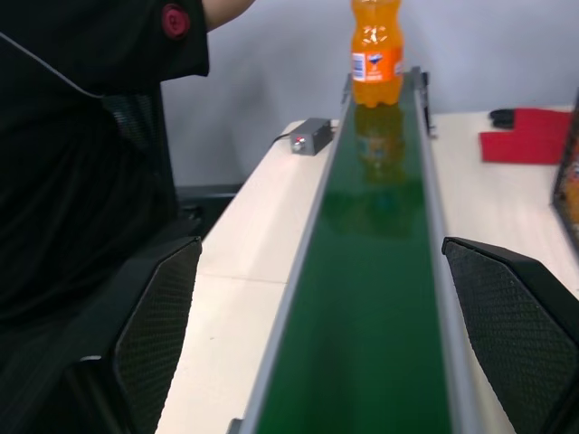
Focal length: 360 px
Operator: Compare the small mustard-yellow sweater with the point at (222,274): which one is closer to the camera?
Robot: No small mustard-yellow sweater in view, so I can't say.
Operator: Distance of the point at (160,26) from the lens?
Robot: It's 48.2cm away.
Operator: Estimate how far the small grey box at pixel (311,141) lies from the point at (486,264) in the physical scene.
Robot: ~46.6cm
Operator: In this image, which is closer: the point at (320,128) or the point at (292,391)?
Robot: The point at (292,391) is closer.
